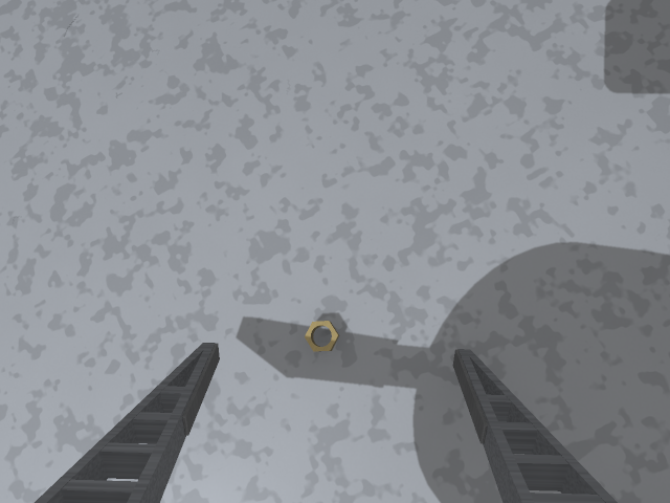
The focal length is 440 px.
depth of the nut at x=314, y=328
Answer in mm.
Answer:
146 mm
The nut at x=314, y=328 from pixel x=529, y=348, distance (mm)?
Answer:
69 mm
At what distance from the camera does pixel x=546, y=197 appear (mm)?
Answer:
151 mm
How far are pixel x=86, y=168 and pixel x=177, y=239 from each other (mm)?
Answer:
50 mm
